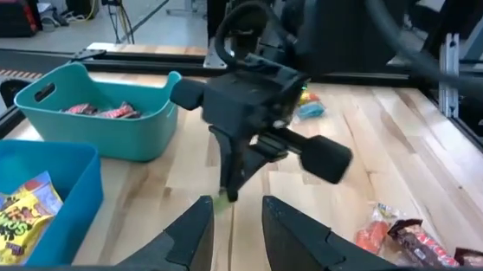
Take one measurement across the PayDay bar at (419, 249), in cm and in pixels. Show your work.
Physical size ≈ 2.9 cm
Opposite edges: (411, 258), (433, 238)
Size in pixels = √((433 - 411)² + (258 - 238)²) = 30 px
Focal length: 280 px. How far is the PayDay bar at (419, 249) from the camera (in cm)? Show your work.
Distance from the camera = focal length · physical size / size in pixels = 280 · 2.9 / 30 = 27.1 cm
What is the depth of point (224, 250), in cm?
28.6
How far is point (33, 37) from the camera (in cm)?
337.7
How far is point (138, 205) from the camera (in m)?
0.33
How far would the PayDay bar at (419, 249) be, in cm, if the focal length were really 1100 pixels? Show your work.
Distance from the camera = focal length · physical size / size in pixels = 1100 · 2.9 / 30 = 106.3 cm
